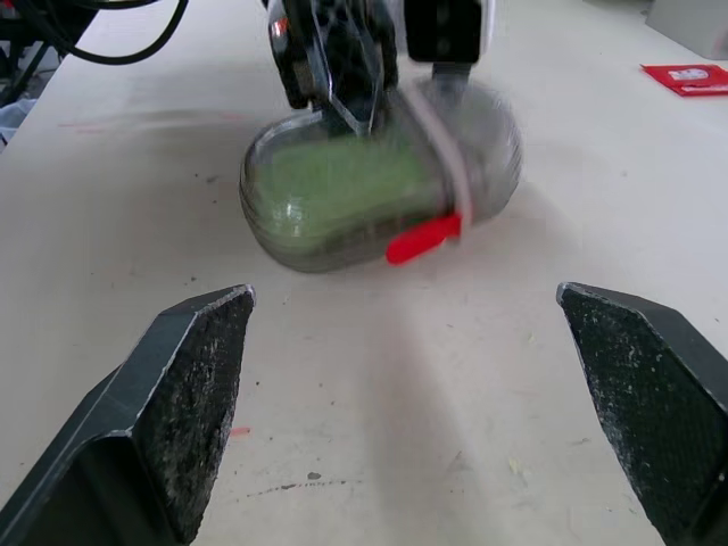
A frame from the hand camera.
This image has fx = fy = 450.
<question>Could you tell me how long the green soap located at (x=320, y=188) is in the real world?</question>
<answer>About 0.068 m</answer>
